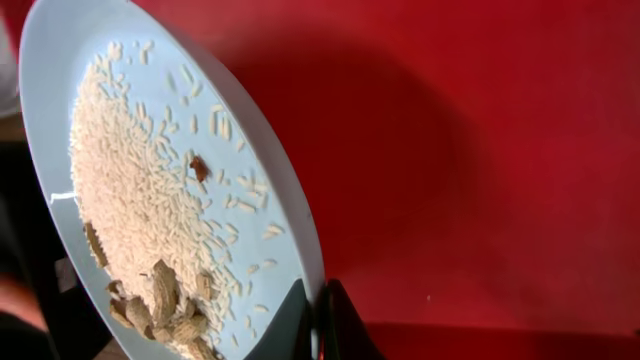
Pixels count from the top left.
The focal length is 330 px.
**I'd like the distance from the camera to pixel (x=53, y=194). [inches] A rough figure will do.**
About 7 inches.

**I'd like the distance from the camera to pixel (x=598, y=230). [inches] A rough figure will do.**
About 5 inches.

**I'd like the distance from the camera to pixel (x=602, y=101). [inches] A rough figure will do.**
About 5 inches.

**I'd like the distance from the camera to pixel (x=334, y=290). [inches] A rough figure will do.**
About 3 inches.

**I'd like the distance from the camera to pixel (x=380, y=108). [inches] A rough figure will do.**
About 6 inches.

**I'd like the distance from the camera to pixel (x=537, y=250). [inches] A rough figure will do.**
About 6 inches.

